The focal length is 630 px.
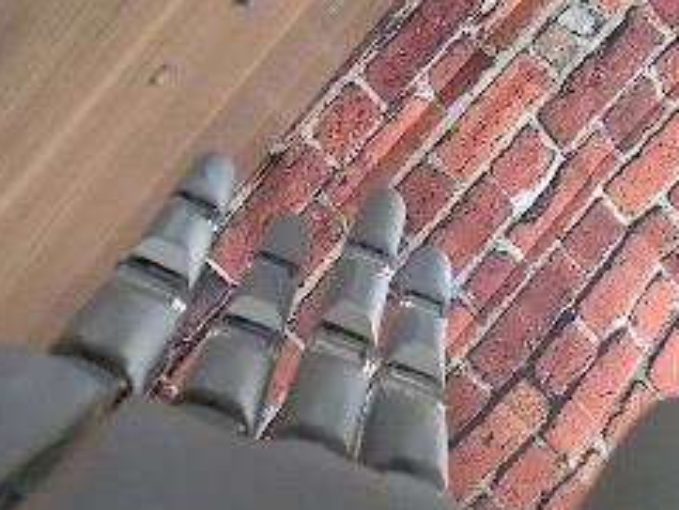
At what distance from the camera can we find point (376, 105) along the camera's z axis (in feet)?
2.696

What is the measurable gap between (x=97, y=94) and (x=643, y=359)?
804 mm

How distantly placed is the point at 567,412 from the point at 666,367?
6.41 inches

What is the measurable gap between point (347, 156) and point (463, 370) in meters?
0.303

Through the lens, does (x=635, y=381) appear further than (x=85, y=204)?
Yes

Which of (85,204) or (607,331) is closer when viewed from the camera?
(85,204)

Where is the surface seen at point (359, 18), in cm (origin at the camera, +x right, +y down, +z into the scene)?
(2.2, -22.9, 68.0)

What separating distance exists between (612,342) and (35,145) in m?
0.782

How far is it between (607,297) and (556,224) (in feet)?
0.387

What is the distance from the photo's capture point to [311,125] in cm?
81.4

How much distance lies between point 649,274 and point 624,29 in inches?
12.12

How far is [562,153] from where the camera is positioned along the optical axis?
2.775ft

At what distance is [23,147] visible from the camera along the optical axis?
0.254 meters

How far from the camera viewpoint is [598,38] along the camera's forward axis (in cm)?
84.3

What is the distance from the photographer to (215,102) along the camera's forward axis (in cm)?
43.9

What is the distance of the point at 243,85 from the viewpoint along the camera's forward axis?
467 mm

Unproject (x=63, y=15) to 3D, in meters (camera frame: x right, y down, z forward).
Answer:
(-0.091, -0.073, 0.216)

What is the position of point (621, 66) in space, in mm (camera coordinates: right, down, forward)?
(379, -231, 846)

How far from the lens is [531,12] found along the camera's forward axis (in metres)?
0.838

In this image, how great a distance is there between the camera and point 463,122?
0.832m
